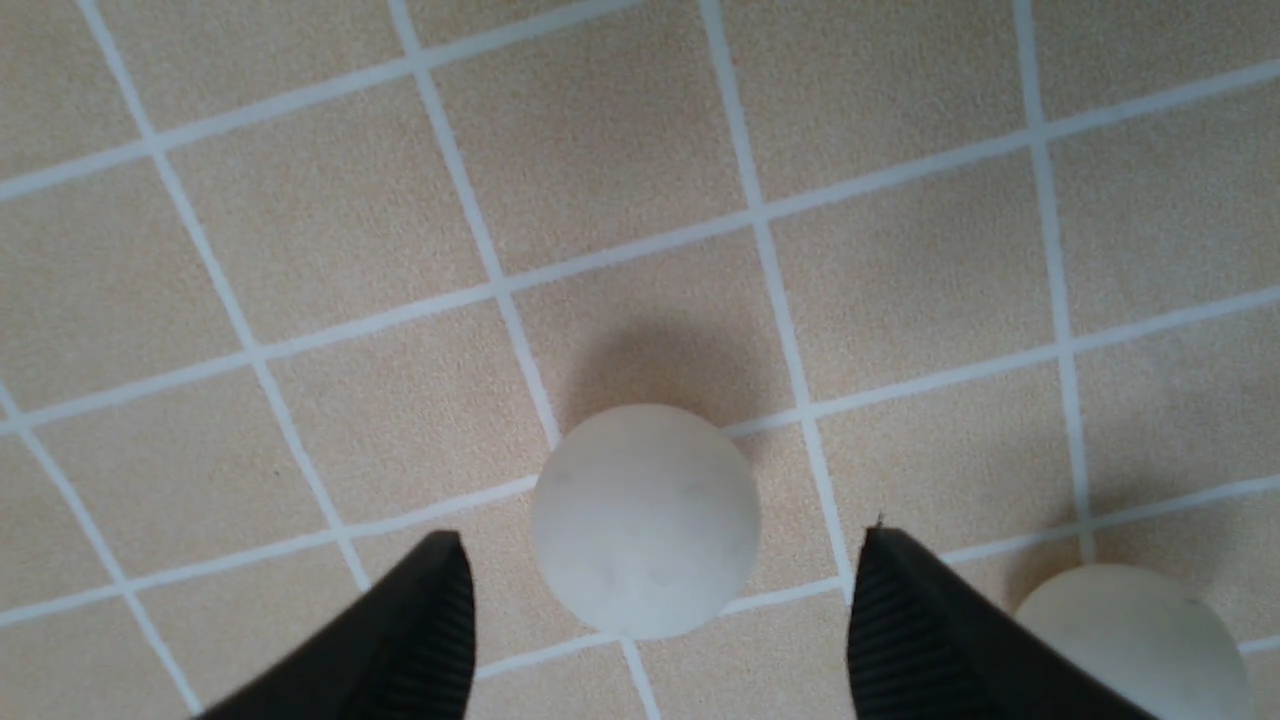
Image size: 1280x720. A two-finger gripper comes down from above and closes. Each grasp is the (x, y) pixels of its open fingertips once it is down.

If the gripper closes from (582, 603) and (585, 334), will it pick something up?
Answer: Yes

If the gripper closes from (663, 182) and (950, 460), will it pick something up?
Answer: No

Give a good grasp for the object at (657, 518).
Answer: [[483, 481], [811, 476]]

